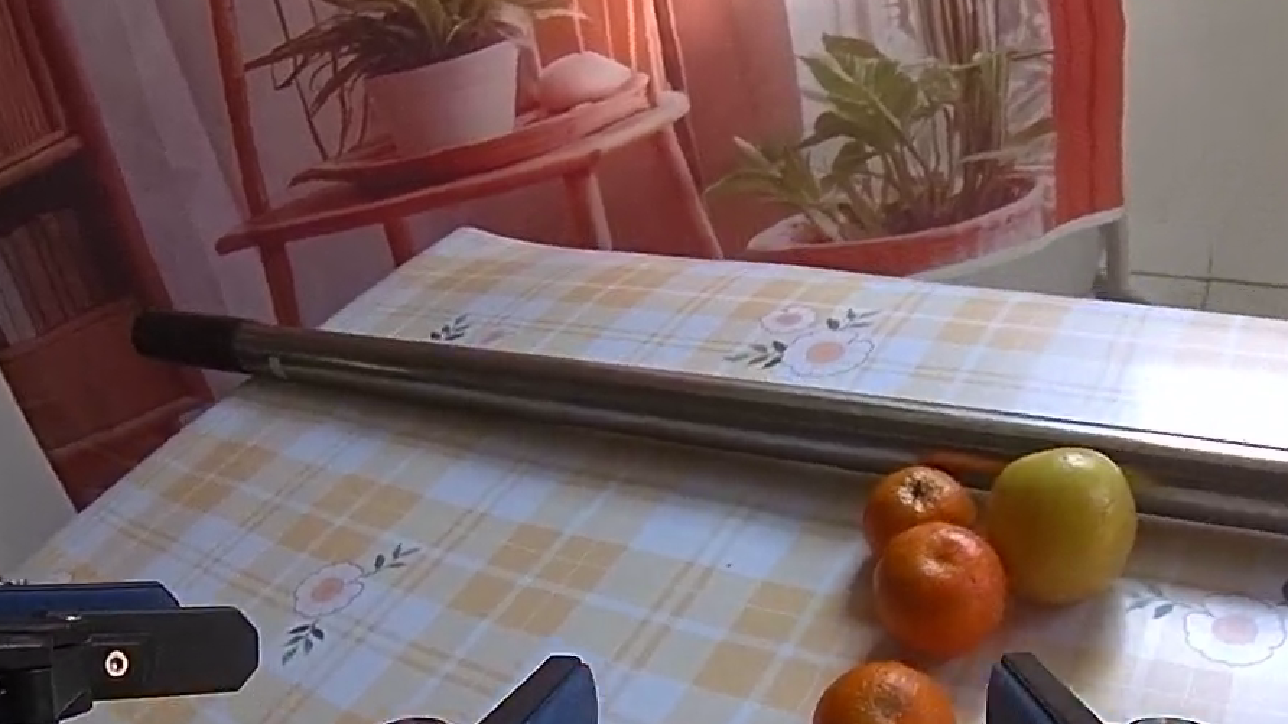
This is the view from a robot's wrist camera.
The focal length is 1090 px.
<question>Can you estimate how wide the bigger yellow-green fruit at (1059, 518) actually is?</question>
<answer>43 mm</answer>
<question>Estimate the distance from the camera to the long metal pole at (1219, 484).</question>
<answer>324 mm</answer>
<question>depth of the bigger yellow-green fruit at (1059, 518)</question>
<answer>305 mm</answer>
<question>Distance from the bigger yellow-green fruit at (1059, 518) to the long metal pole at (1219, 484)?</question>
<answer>62 mm</answer>
